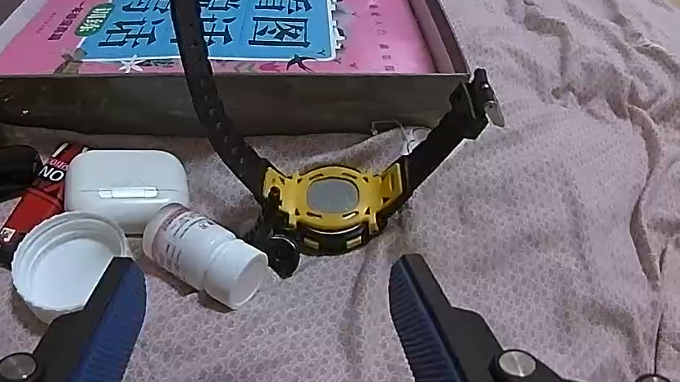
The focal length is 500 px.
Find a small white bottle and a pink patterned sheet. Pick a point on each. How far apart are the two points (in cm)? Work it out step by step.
Small white bottle: pixel (195, 248), depth: about 18.9 cm
Pink patterned sheet: pixel (637, 226), depth: about 20.9 cm
Gap across the image: about 22.0 cm
Depth gap = 20.9 - 18.9 = 2.0 cm
Distance = sqrt(gap across the image^2 + depth gap^2) = sqrt(22.0^2 + 2.0^2) = 22.1 cm
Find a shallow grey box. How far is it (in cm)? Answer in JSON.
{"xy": [113, 104], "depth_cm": 24.8}
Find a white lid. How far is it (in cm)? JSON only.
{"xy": [63, 256], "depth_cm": 20.0}
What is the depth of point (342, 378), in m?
0.162
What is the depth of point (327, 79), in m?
0.232
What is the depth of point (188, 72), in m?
0.173
